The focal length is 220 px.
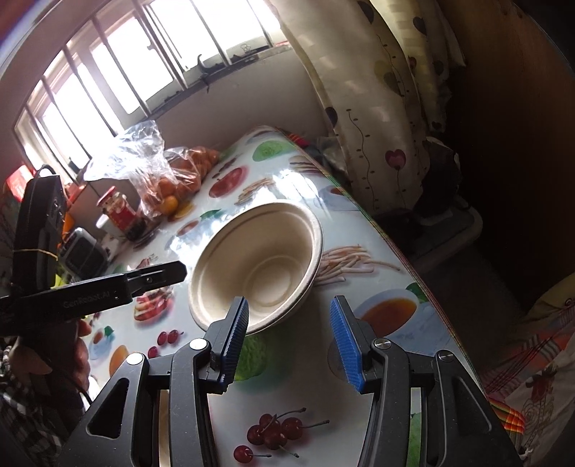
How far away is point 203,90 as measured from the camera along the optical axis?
0.48 metres

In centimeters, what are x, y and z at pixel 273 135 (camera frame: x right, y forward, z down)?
(-3.2, 46.9, -25.2)

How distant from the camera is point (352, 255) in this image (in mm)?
193

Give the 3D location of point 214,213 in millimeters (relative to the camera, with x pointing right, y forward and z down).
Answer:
(-123, 357, -52)

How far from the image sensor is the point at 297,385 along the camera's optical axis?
14.3 centimetres

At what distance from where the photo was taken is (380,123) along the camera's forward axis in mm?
338

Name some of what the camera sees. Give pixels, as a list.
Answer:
- window [107, 72]

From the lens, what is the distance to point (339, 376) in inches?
5.29

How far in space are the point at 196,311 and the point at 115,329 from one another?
0.26 meters

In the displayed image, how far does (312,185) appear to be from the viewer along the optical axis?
0.921ft

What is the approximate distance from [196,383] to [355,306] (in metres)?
0.14

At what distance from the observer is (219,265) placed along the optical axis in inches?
8.52

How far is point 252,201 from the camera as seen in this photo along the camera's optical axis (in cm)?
32.2

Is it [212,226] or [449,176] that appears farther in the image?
[449,176]

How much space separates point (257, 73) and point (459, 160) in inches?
26.44

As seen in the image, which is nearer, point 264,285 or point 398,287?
point 398,287

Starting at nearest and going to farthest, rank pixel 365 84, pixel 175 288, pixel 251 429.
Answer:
pixel 251 429 → pixel 175 288 → pixel 365 84

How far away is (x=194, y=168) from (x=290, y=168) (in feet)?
0.82
